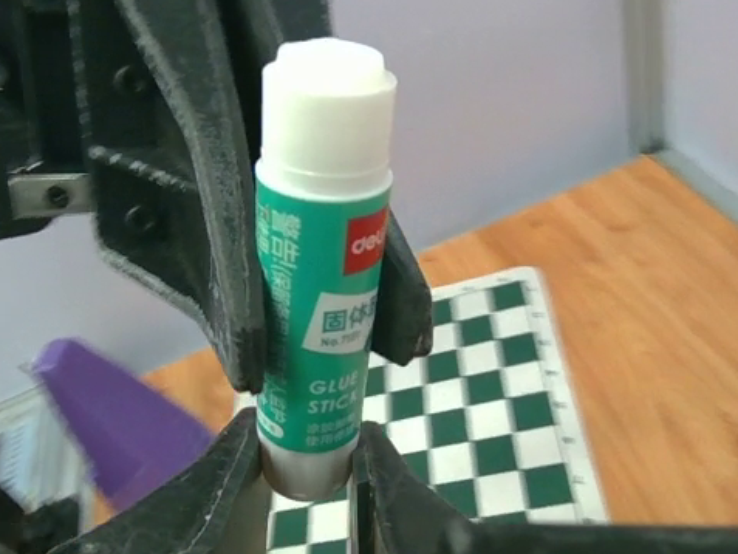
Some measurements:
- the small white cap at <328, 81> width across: 17 millimeters.
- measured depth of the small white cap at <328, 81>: 85 millimeters.
